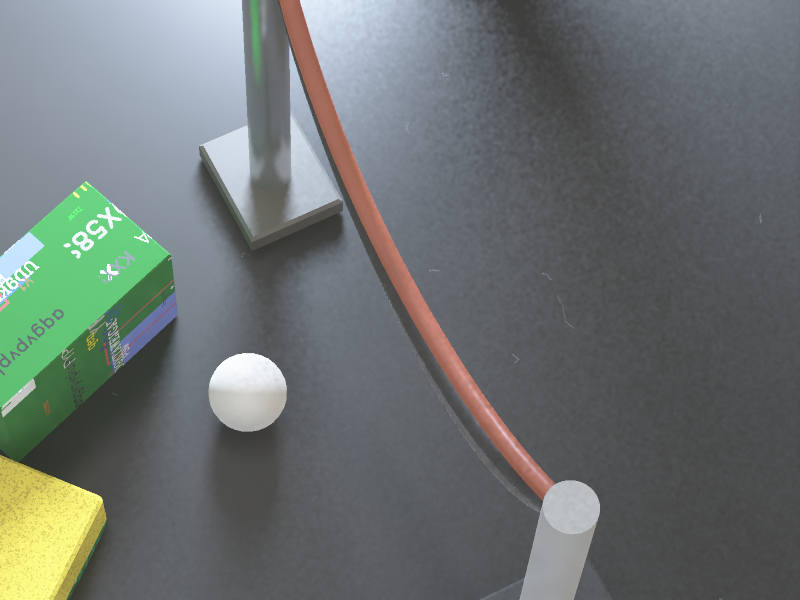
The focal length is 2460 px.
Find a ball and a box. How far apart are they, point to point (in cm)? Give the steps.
Ball: at (247, 392), depth ~ 132.2 cm
Box: at (74, 312), depth ~ 130.0 cm
Offset in the image plane ~ 10.0 cm
Depth offset = 132.2 - 130.0 = 2.2 cm
Straight-line distance = sqrt(offset in the image plane**2 + depth offset**2) = sqrt(10.0**2 + 2.2**2) = 10.2 cm
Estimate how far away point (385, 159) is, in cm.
143.3
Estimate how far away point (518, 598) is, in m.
1.305
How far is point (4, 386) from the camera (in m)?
1.280
